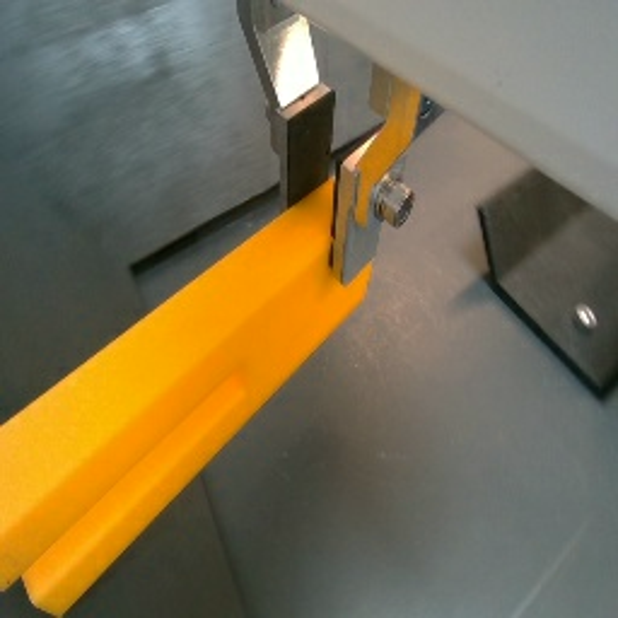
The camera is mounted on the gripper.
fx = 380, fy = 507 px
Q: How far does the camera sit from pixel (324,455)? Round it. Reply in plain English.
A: Pixel (324,455) lies at roughly 21 centimetres from the camera.
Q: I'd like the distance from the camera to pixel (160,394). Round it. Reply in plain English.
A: In camera coordinates, pixel (160,394) has a depth of 10 centimetres.
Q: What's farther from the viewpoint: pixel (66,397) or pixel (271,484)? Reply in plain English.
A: Comparing how far pixel (66,397) and pixel (271,484) are from the camera, the farther is pixel (271,484).
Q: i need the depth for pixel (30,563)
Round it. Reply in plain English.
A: Seen from the camera, pixel (30,563) lies at a depth of 9 centimetres.
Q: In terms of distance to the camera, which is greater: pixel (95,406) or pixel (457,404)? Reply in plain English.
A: Ranking pixel (95,406) and pixel (457,404) by depth, the farther comes out as pixel (457,404).
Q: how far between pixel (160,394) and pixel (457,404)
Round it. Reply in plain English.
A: The estimated distance from pixel (457,404) to pixel (160,394) is 17 centimetres.
